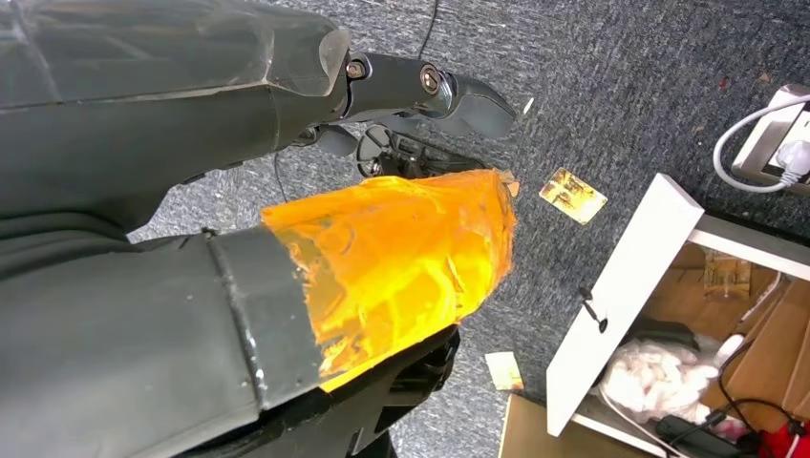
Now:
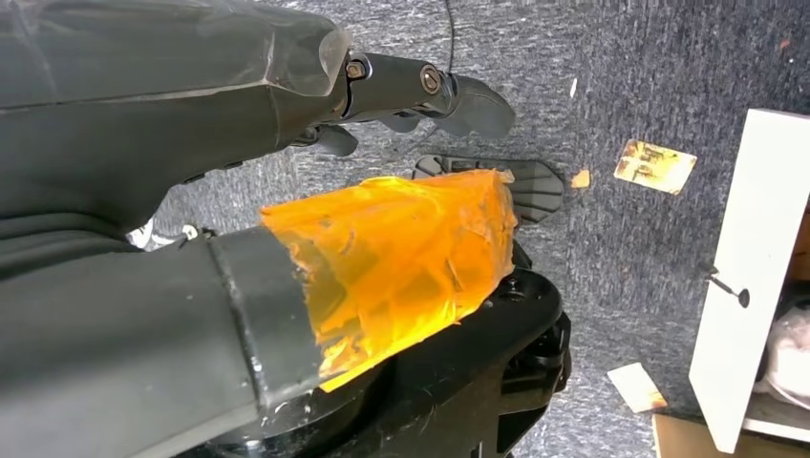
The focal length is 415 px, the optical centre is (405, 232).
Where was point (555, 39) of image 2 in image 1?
[526, 55]
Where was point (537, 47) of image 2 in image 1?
[508, 56]
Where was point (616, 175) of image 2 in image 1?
[541, 194]
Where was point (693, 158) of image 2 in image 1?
[605, 199]
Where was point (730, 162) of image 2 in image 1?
[630, 211]
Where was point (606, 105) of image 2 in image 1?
[550, 131]
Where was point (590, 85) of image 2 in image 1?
[543, 108]
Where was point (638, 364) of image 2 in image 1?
[511, 353]
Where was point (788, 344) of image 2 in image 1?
[621, 366]
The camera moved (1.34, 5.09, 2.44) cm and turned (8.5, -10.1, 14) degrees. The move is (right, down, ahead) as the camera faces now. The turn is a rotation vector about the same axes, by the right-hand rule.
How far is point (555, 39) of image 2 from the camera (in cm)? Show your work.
Match in image 1: (526, 55)
Lens distortion: small
Corrected for the turn = (526, 55) rotated by (-8.5, 10.1, -14) degrees = (560, 83)
Shift in y = 83 - 39 = 44 px
Pixels from centre = 83 - 232 = -149 px
Depth = (focal length · move down - pixels from centre · move ahead) / shift = (415 · 5.09 - (-149) · 2.44) / 44 = (2112.35 - (-363.56)) / 44 = 2475.91 / 44 = 56.3 cm
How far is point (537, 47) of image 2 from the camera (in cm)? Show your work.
Match in image 1: (508, 56)
Lens distortion: small
Corrected for the turn = (508, 56) rotated by (-8.5, 10.1, -14) degrees = (542, 90)
Shift in y = 90 - 47 = 43 px
Pixels from centre = 90 - 232 = -142 px
Depth = (focal length · move down - pixels from centre · move ahead) / shift = (415 · 5.09 - (-142) · 2.44) / 43 = (2112.35 - (-346.48)) / 43 = 2458.83 / 43 = 57.2 cm
